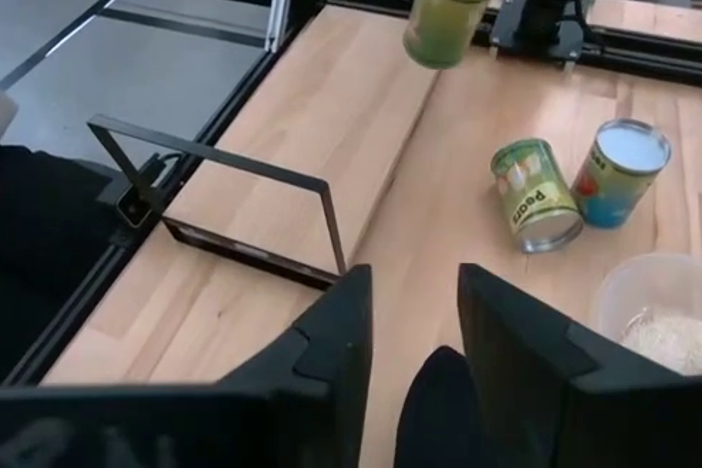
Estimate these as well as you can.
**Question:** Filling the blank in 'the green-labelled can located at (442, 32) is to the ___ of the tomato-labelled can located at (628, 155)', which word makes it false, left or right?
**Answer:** right

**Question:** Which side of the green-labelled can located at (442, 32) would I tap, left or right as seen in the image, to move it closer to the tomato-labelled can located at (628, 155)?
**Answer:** left

